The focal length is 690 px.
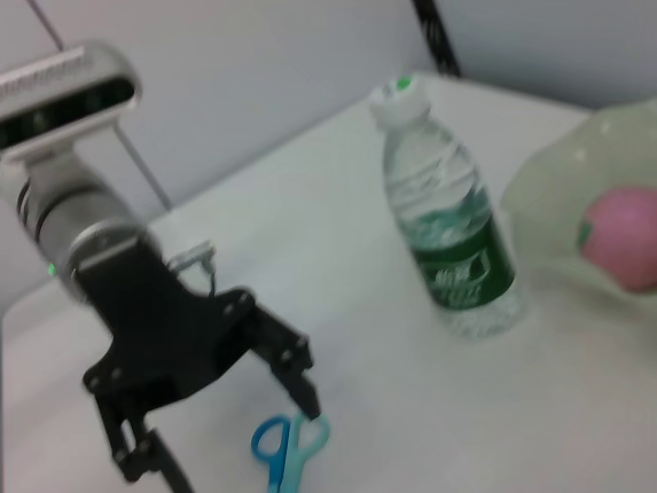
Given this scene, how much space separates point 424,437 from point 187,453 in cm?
17.4

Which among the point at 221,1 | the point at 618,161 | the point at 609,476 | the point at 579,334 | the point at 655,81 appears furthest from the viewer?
the point at 221,1

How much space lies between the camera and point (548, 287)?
47.2cm

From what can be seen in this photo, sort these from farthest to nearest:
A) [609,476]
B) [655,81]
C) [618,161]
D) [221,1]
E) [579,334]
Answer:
[221,1] → [655,81] → [618,161] → [579,334] → [609,476]

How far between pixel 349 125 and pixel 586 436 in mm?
549

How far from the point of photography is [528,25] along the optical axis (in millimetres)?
702

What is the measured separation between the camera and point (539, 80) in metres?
0.743

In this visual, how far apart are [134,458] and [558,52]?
55.1 centimetres

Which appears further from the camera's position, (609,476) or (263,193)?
(263,193)

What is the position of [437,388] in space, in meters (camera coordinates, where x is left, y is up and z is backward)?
(-0.069, -0.089, -0.438)

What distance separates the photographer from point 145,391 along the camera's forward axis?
349mm

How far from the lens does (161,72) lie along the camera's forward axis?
79.3 centimetres

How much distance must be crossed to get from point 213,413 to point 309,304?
118 mm

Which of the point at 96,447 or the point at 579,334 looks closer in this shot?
the point at 579,334

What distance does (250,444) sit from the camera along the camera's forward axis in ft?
1.530

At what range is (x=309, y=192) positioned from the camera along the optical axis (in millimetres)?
742

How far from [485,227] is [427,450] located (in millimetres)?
136

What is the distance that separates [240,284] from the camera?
2.100 feet

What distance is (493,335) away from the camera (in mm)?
454

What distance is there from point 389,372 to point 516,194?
0.151 meters

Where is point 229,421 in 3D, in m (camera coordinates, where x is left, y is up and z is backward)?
(0.070, -0.124, -0.494)

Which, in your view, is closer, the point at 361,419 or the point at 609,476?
the point at 609,476

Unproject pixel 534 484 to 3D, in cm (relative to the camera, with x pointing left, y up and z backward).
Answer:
(-10.6, -12.2, -35.8)
